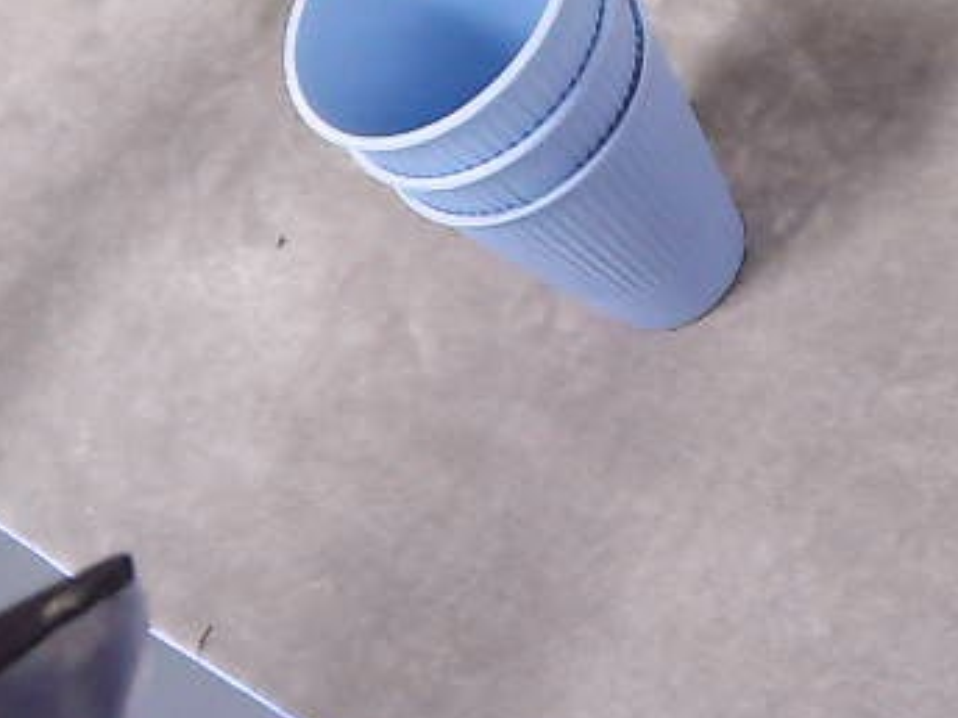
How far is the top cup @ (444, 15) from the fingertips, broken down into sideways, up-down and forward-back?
Left by 3.8 cm, up by 3.3 cm, forward by 23.5 cm

